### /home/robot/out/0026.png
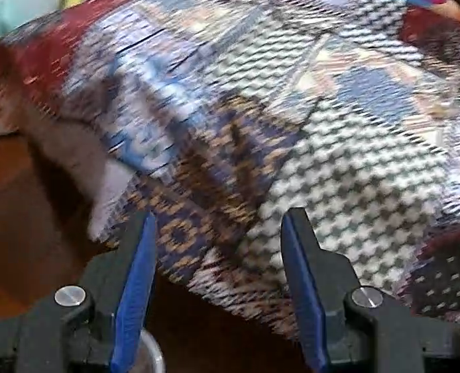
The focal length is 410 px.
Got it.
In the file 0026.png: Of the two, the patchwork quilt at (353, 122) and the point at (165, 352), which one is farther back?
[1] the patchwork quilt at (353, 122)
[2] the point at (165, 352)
2
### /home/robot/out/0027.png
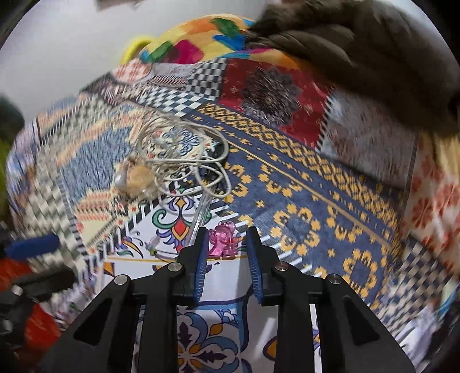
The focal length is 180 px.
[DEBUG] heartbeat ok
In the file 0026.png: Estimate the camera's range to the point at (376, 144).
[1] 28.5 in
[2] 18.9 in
2
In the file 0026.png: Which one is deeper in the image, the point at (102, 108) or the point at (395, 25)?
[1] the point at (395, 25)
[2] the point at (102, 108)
1
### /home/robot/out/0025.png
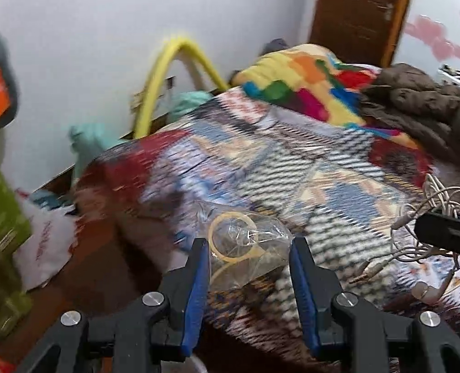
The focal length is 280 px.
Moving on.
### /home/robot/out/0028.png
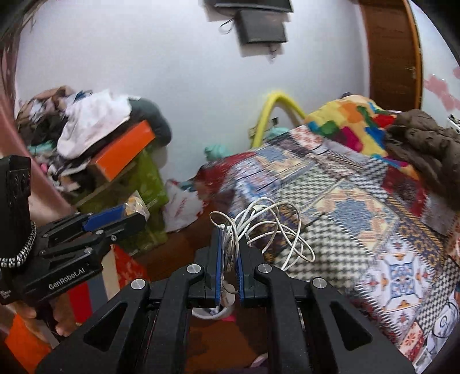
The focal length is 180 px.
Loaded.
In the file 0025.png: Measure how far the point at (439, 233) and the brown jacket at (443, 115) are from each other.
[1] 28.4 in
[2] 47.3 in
1
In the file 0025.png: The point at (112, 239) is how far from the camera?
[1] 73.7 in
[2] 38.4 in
2
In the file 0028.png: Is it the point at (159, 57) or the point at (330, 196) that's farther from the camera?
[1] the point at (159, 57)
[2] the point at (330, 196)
1
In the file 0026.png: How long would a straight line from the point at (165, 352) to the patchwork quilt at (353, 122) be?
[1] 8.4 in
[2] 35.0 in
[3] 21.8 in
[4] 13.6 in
3
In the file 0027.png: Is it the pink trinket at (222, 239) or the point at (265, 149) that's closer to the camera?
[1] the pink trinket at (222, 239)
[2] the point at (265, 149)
1
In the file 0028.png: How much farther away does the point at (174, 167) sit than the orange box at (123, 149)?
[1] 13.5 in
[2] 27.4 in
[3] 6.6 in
2
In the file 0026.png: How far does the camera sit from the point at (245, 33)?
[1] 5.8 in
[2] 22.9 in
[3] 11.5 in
2
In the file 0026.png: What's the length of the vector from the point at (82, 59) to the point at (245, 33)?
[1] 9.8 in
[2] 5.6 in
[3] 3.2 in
1
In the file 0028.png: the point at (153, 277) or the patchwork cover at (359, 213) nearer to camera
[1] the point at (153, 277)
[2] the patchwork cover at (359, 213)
2
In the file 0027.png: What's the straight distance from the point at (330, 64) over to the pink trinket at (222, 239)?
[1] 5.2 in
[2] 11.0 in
2
